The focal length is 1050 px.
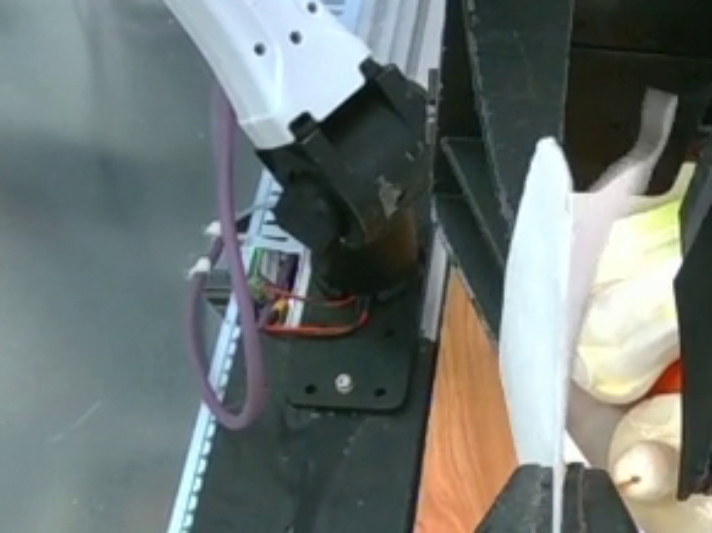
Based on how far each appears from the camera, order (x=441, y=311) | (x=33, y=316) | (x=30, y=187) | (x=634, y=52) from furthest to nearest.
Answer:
(x=30, y=187) → (x=33, y=316) → (x=441, y=311) → (x=634, y=52)

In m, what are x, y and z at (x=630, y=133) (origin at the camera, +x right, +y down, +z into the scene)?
(0.062, -0.030, 0.233)

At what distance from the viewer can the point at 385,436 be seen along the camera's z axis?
0.593 m

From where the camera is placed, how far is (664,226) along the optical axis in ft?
1.925

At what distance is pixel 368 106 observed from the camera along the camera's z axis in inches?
21.45

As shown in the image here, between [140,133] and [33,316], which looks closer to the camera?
[33,316]

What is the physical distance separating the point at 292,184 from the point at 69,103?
30.5cm

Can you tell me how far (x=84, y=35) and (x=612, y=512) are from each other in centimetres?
77.4

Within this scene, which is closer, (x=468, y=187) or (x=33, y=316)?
(x=468, y=187)

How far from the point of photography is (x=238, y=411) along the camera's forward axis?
2.035 ft

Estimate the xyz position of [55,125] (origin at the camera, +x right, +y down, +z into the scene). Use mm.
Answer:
(-200, -94, 784)

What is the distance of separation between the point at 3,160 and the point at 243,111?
0.293 meters

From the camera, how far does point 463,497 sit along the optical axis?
563 millimetres

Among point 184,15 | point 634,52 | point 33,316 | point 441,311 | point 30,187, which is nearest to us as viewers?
point 634,52

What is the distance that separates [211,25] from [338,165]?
0.278 feet

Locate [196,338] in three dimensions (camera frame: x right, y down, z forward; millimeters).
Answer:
(-91, 44, 652)

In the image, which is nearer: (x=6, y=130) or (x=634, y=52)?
(x=634, y=52)

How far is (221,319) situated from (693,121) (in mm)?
463

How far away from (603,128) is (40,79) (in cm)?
65.0

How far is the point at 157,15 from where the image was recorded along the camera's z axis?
833mm

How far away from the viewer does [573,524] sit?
0.114m

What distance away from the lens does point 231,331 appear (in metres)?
0.654

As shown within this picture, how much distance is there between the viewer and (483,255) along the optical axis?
240 millimetres
